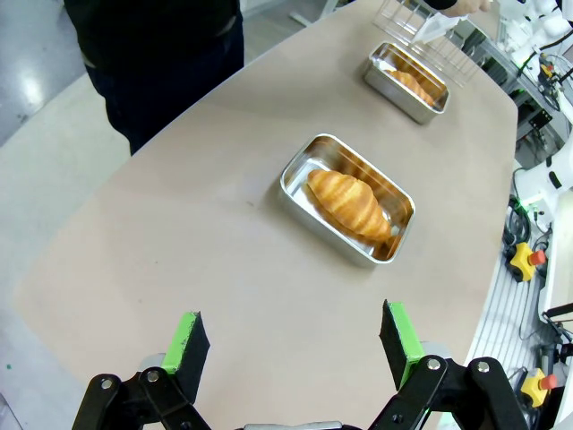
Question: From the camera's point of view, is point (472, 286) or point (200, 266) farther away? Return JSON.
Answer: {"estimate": "point (472, 286)"}

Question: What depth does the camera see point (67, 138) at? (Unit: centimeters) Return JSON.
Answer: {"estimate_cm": 127.8}

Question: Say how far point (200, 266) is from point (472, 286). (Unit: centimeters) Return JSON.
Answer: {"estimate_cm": 45.5}

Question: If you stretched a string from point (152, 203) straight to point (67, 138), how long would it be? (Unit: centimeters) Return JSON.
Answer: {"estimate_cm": 129.6}

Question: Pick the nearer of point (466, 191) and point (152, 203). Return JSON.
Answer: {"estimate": "point (152, 203)"}

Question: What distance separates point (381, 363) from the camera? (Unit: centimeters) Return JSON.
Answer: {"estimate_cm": 40.7}

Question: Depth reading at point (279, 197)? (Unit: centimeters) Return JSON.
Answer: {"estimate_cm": 45.4}

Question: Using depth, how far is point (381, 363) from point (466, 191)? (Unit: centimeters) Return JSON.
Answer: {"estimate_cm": 38.7}

